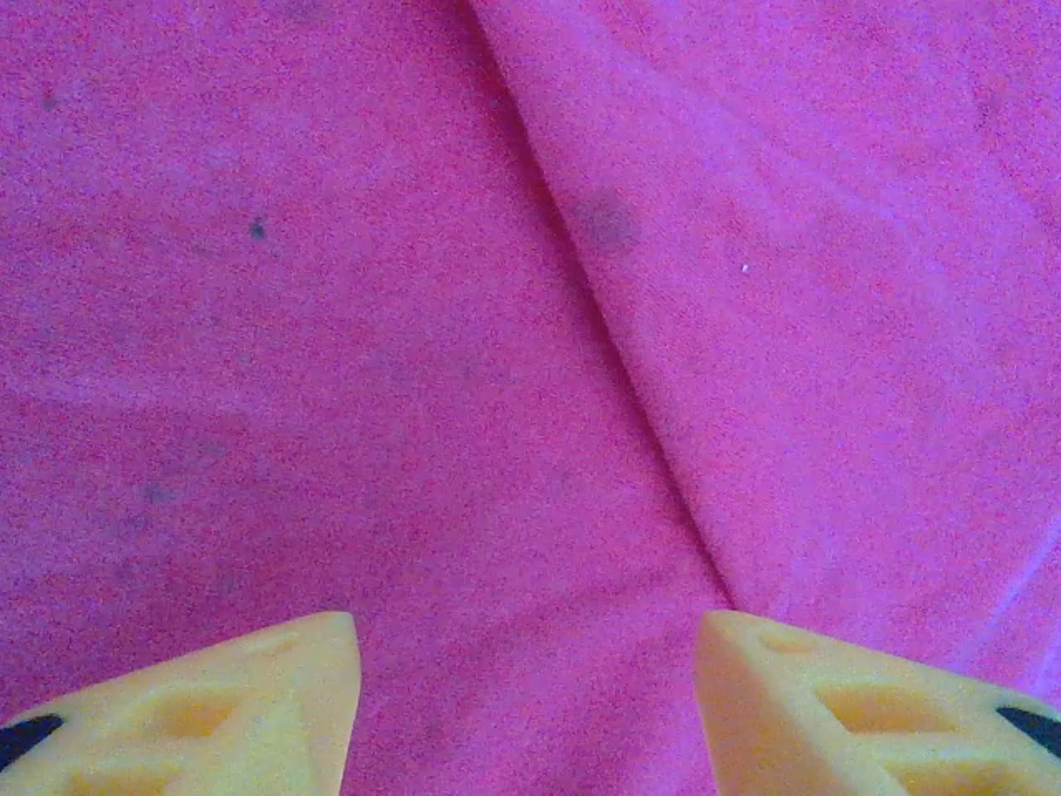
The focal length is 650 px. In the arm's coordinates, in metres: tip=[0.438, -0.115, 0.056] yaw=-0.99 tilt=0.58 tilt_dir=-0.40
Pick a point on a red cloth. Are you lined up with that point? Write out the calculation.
Red cloth: at (532, 332)
Spot straight below the gripper: (441, 567)
Gap right in the picture ≈ 0.019 m
Gap up in the picture ≈ 0.043 m
Picture right, in the arm's axes = (cos(yaw), sin(yaw)) = (cos(-0.99), sin(-0.99)) = (0.549, -0.836)
Picture up, in the arm's axes = (-sin(yaw), cos(yaw)) = (0.836, 0.549)
Move = gap right × picture right + gap up × picture up = 0.019 × (0.549, -0.836) + 0.043 × (0.836, 0.549) = (0.046, 0.008) m
Goal = tip + move = (0.438, -0.115) + (0.046, 0.008) = (0.484, -0.107) m
Length of the move = √(0.046² + 0.008²) = 0.047 m
Lined up (within 0.02 m)? 0.047 ≥ 0.02, so no
